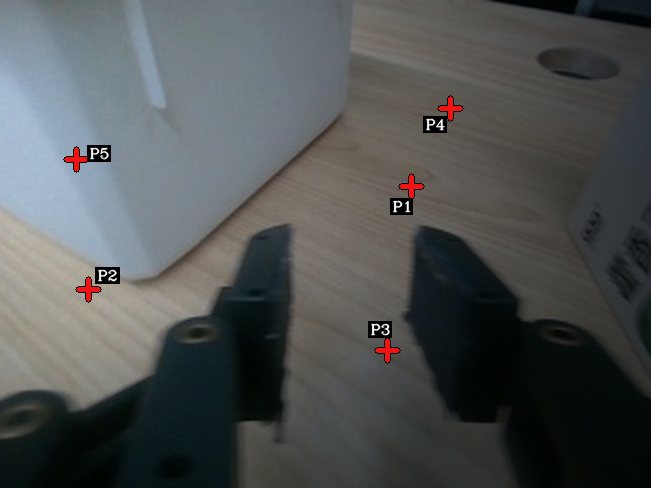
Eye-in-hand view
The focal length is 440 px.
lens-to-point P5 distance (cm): 12.0
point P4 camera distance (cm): 25.4
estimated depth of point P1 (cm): 20.6
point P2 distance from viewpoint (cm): 16.4
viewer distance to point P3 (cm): 14.7
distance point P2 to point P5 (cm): 6.4
